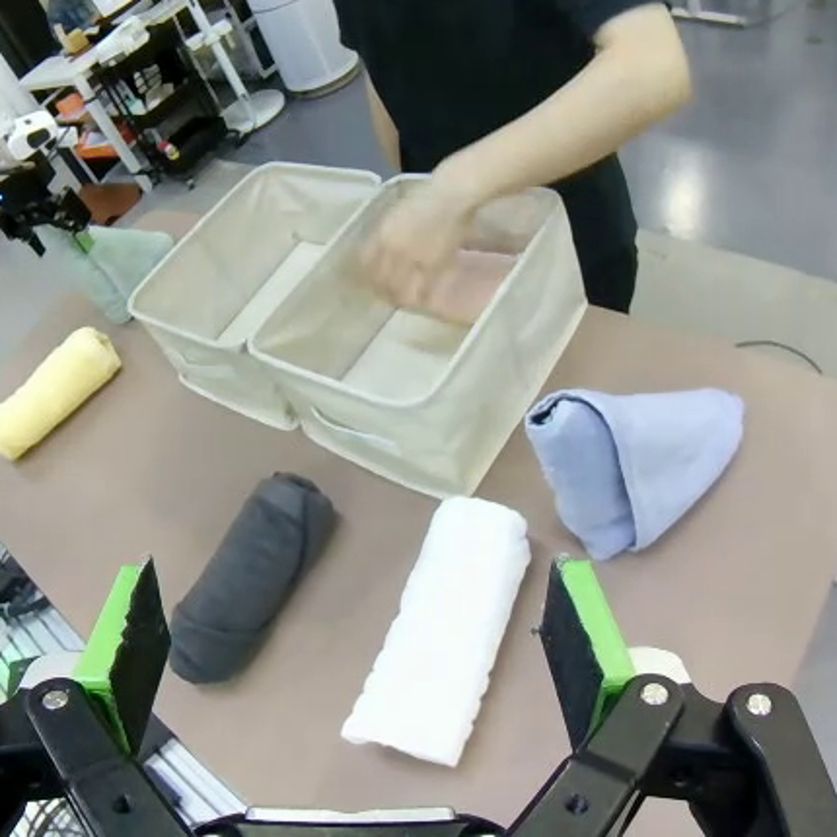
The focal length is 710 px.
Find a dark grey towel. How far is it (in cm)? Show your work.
Location: (281, 530)
Edge pixels: (184, 679), (312, 483)
Apparent size = sqrt((312 - 184)^2 + (679 - 483)^2) = 234 px
Physical size ≈ 21.3 cm
Distance from the camera = focal length * physical size / apparent size = 710 * 21.3 / 234 = 64.6 cm
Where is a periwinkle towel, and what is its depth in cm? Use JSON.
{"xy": [625, 462], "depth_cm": 46.5}
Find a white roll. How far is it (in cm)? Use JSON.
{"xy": [419, 705], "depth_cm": 46.9}
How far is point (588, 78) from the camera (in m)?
0.564
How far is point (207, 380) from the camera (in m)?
0.820
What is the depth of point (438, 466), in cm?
60.7
